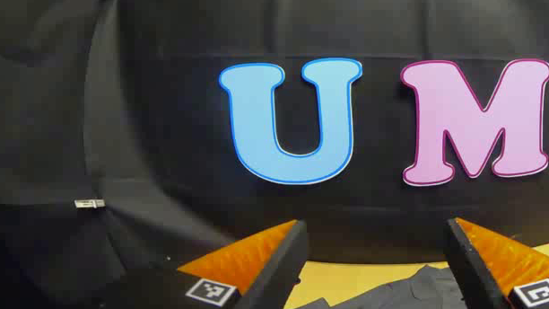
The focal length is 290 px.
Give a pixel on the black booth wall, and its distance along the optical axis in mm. 379,34, 506mm
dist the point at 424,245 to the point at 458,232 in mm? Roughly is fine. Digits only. 594
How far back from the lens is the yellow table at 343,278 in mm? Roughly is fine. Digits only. 692
